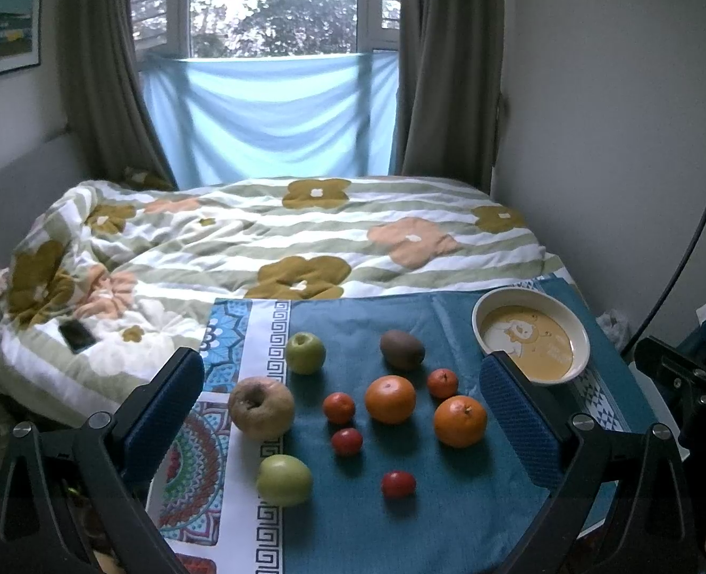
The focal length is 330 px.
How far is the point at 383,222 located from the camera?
3.609 feet

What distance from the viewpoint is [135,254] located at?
91.0 centimetres

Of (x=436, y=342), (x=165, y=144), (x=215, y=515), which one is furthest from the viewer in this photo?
(x=165, y=144)

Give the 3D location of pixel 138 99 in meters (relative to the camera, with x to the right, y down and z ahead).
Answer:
(-1.033, -0.876, 1.123)

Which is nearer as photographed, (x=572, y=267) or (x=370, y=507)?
(x=370, y=507)

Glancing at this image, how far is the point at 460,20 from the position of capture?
106.3 centimetres

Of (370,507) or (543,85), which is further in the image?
(543,85)

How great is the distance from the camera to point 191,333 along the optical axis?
68.3 centimetres

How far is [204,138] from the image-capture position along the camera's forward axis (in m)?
1.415

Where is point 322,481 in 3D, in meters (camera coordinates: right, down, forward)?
(-0.030, 0.203, 0.297)

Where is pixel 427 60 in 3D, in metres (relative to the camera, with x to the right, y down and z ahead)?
(0.343, -0.989, 1.169)

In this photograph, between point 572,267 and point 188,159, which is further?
point 188,159

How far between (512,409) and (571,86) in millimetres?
1321

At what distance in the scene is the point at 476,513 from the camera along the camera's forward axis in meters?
0.260

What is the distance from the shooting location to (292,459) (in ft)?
0.913

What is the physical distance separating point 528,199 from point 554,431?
1.468m

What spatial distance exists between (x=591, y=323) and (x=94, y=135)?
203.2cm

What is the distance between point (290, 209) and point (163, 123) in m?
0.921

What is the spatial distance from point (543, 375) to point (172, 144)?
178.5 cm

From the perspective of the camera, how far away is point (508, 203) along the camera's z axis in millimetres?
1423

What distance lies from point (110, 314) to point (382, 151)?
147.1 centimetres

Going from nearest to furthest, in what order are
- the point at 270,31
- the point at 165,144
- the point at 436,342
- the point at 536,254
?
1. the point at 436,342
2. the point at 536,254
3. the point at 270,31
4. the point at 165,144

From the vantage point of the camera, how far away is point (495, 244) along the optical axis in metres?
1.007
